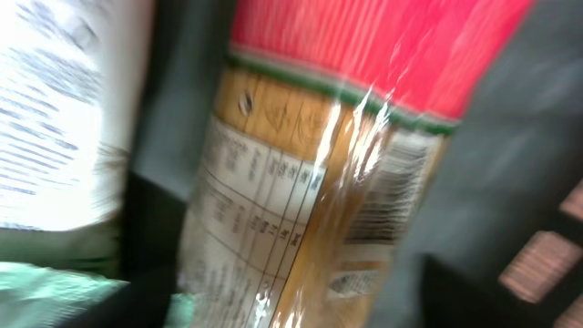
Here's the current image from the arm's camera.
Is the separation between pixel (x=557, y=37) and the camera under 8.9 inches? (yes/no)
yes
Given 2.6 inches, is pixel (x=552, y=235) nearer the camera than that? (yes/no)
no
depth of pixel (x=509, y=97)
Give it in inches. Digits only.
4.5
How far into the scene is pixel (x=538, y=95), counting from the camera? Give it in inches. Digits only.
4.4
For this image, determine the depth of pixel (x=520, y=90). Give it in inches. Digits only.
4.4
